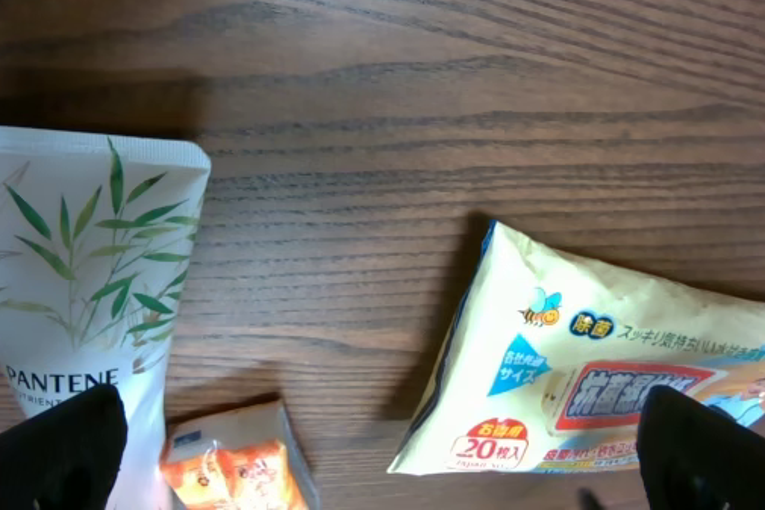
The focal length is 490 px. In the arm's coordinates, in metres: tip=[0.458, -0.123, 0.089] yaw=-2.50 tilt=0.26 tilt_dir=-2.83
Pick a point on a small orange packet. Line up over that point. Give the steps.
Small orange packet: pixel (235, 466)
Spot straight below the gripper: (305, 199)
Gap right in the image ≈ -0.038 m
Gap up in the image ≈ -0.105 m
Image right, in the arm's axes = (cos(yaw), sin(yaw)) = (cos(-2.50), sin(-2.50)) = (-0.801, -0.598)
Image up, in the arm's axes = (-sin(yaw), cos(yaw)) = (0.598, -0.801)
Move = gap right × image right + gap up × image up = -0.038 × (-0.801, -0.598) + (-0.105) × (0.598, -0.801) = (-0.032, 0.107) m
New position = tip + move = (0.458, -0.123) + (-0.032, 0.107) = (0.426, -0.016) m
Distance to move = √((-0.032)² + 0.107²) = 0.112 m
Lined up before moving (within 0.02 m)? 0.112 ≥ 0.02, so no
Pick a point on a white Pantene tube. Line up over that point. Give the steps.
White Pantene tube: pixel (62, 209)
Spot straight below the gripper: (305, 199)
Gap right in the image ≈ -0.068 m
Gap up in the image ≈ 0.016 m (measured parallel to the ground, though from here the point appears below the landing spot)
Image right, in the arm's axes = (cos(yaw), sin(yaw)) = (cos(-2.50), sin(-2.50)) = (-0.801, -0.598)
Image up, in the arm's axes = (-sin(yaw), cos(yaw)) = (0.598, -0.801)
Move = gap right × image right + gap up × image up = -0.068 × (-0.801, -0.598) + 0.016 × (0.598, -0.801) = (0.064, 0.028) m
New position = tip + move = (0.458, -0.123) + (0.064, 0.028) = (0.522, -0.095) m
Distance to move = √(0.064² + 0.028²) = 0.070 m
Lined up before moving (within 0.02 m)? 0.070 ≥ 0.02, so no
